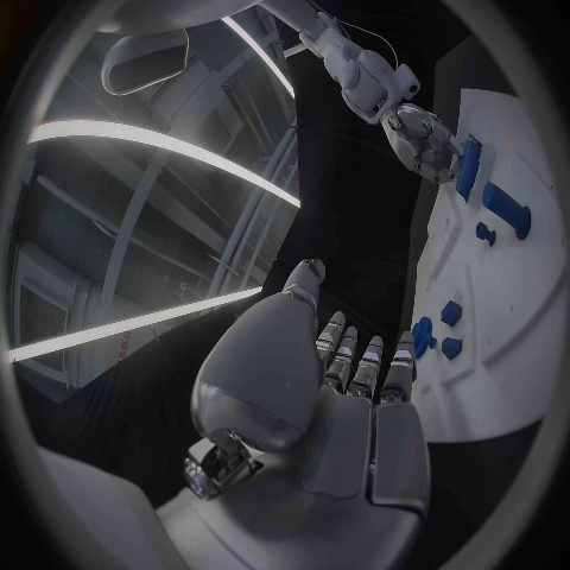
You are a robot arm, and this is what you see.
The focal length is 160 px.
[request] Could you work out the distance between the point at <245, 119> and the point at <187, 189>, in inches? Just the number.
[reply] 56.1
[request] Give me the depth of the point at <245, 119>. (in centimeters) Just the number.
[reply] 217.7
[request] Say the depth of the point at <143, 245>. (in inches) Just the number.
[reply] 62.8
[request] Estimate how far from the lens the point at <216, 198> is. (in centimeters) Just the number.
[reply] 224.3
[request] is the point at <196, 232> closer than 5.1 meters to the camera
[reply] yes
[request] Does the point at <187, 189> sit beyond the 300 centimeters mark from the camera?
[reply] no
